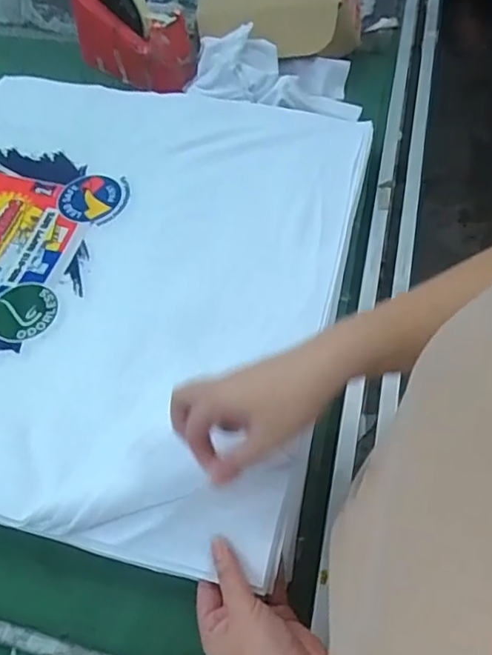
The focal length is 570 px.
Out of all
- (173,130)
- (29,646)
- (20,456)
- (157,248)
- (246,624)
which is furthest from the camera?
(173,130)

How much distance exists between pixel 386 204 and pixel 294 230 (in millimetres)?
120

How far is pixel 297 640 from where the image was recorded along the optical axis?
0.398 meters

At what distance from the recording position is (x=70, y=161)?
2.285ft

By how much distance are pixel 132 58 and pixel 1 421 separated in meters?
0.540

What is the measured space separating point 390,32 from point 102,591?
0.878 metres

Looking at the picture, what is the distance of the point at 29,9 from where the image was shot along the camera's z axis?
0.926m

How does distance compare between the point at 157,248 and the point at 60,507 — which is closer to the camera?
the point at 60,507

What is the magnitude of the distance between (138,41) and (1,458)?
1.890 feet

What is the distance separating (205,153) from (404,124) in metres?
0.289

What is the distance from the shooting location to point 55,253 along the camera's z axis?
0.627m

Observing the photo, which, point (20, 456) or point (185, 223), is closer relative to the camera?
point (20, 456)

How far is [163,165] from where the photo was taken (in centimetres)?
69.4

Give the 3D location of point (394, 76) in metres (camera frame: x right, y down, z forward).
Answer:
(0.214, -0.361, 0.836)

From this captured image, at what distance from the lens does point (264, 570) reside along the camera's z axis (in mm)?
441

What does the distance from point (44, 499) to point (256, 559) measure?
183mm

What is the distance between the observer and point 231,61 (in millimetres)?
742

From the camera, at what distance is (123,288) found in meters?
0.609

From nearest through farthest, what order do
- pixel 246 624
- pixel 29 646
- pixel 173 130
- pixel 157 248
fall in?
pixel 246 624
pixel 29 646
pixel 157 248
pixel 173 130

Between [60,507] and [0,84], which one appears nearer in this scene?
[60,507]

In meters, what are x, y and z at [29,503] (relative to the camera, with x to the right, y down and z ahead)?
(-0.181, 0.147, 0.471)

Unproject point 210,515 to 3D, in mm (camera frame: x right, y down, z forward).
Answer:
(-28, 152, 456)

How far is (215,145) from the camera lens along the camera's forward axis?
0.708 metres
